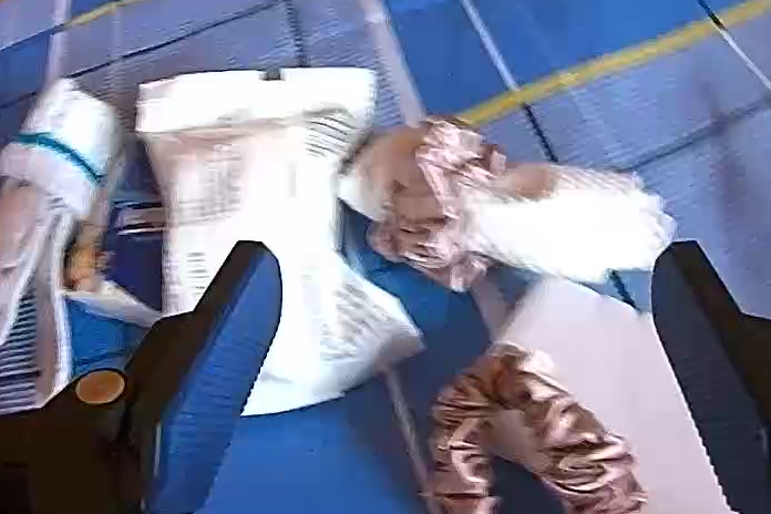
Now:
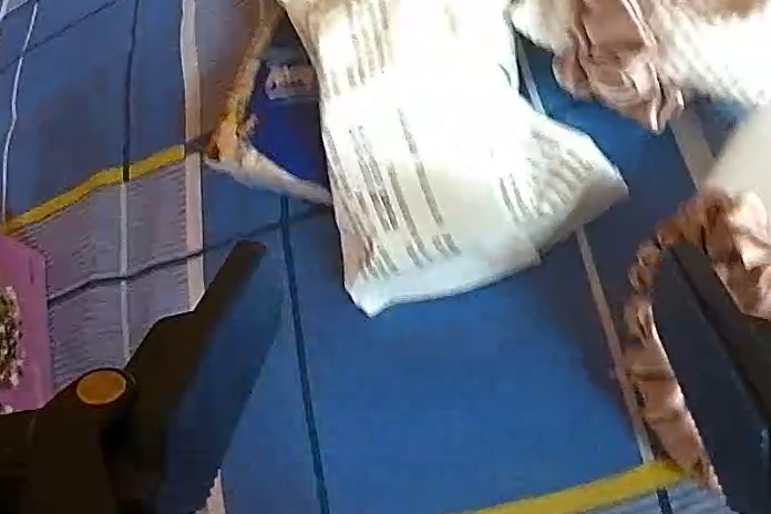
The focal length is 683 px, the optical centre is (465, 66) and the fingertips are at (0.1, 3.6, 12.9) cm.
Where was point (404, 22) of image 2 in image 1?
[251, 177]
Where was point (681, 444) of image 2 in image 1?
out of view
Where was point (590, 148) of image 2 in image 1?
[395, 306]
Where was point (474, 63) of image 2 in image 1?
[306, 221]
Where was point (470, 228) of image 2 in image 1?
[290, 364]
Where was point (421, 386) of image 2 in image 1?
[249, 497]
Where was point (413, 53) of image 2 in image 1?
[256, 206]
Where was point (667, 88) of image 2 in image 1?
[468, 256]
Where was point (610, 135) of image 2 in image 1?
[415, 294]
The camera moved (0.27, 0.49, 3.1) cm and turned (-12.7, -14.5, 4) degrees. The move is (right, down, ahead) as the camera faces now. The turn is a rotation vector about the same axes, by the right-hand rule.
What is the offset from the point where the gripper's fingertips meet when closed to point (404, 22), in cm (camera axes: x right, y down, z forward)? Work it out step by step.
Same point in image 1: (251, 177)
Lens distortion: too large to triangulate
Depth by eye ≈ 18.0 cm
Right of the camera = (x - centre x) * depth / focal length = (404 - 465) * 18.0 / 683 = -1.6 cm
Down from the camera = (y - centre y) * depth / focal length = (22 - 66) * 18.0 / 683 = -1.2 cm
Offset = (right, down, depth) - fingertips = (-1.6, -1.2, 18.0) - (0.1, 3.6, 12.9) = (-1.7, -4.8, 5.1) cm
Between the fingers? no
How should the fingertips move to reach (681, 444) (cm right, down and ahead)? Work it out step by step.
Same point in image 1: out of view, so can't triangulate
Depth by eye ≈ 13.8 cm
Right of the camera ≈ 5.1 cm
Down from the camera ≈ 8.9 cm
Offset = (right, down, depth) - fingertips = (5.1, 8.9, 13.8) - (0.1, 3.6, 12.9) = (5.0, 5.3, 0.9) cm
Between the fingers? no
